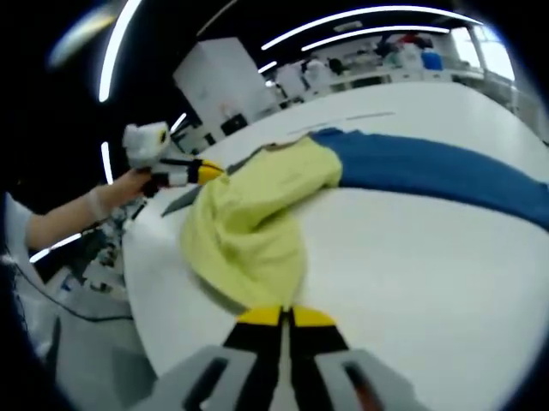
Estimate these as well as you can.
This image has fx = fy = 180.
Q: Along the viewing direction, how far away is the surface at (328, 92)?
[a] 513.2 centimeters
[b] 874.4 centimeters
[c] 176.8 centimeters
[d] 301.3 centimeters
A: [c] 176.8 centimeters
Q: Straight-line distance, the surface at (308, 237) to the surface at (278, 199)?
[a] 3.8 centimeters
[b] 5.4 centimeters
[c] 2.7 centimeters
[d] 7.5 centimeters
A: [b] 5.4 centimeters
Q: How far away does the surface at (308, 237) sit from the point where this was shot?
[a] 31.4 centimeters
[b] 60.2 centimeters
[c] 115.6 centimeters
[d] 16.4 centimeters
A: [d] 16.4 centimeters
Q: What distance is there between the surface at (328, 92) and the surface at (149, 155)?
[a] 454.8 centimeters
[b] 1779.7 centimeters
[c] 899.7 centimeters
[d] 229.9 centimeters
A: [d] 229.9 centimeters
Q: Is the surface at (171, 182) further away from the camera than the surface at (278, 199)?
[a] No
[b] Yes
A: [b] Yes
Q: Which is closer: the surface at (371, 128), the surface at (149, 155)?
[a] the surface at (149, 155)
[b] the surface at (371, 128)
A: [a] the surface at (149, 155)
Q: how far is the surface at (371, 128) from the surface at (342, 86) in real life
[a] 263.4 centimeters
[b] 120.8 centimeters
[c] 55.4 centimeters
A: [a] 263.4 centimeters
